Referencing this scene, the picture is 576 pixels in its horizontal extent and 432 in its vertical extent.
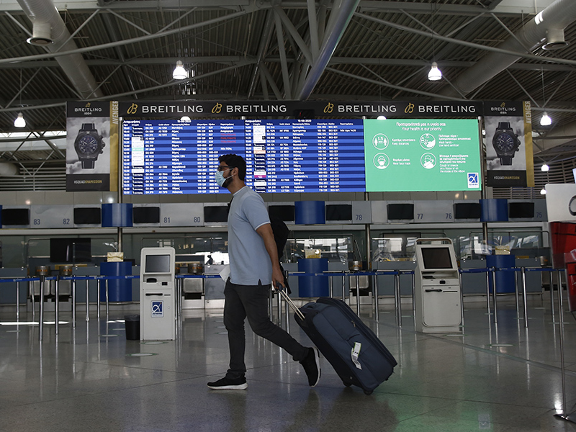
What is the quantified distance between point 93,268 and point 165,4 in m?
6.64

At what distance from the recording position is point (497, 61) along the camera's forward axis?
45.0 feet

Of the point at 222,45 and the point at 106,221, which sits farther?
the point at 222,45

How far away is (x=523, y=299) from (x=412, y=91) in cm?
814

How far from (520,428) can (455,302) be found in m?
5.05

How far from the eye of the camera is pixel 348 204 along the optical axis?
36.7 ft

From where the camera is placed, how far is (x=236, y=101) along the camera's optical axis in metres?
10.9

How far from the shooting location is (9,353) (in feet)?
20.5

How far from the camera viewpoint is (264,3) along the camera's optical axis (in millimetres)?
10916

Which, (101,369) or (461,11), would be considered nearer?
(101,369)

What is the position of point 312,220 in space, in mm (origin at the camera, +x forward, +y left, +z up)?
(10744, -441, -86)

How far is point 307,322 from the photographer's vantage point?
4.00 meters

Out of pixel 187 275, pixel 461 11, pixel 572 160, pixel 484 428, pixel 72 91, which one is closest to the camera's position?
pixel 484 428

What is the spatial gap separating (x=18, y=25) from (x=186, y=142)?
4.08 meters

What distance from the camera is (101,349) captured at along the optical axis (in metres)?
6.51

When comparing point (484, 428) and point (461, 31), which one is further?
point (461, 31)

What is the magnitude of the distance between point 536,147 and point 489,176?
13019mm

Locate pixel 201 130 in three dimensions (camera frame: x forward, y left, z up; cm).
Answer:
(1078, 160, 157)

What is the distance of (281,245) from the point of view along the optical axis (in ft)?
13.7

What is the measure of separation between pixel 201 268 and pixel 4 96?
9810 mm

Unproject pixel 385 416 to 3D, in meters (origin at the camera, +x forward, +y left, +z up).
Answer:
(3.28, -0.54, -1.12)

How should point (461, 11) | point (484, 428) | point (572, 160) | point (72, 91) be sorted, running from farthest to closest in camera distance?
point (572, 160) → point (72, 91) → point (461, 11) → point (484, 428)

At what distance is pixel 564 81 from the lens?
16426mm
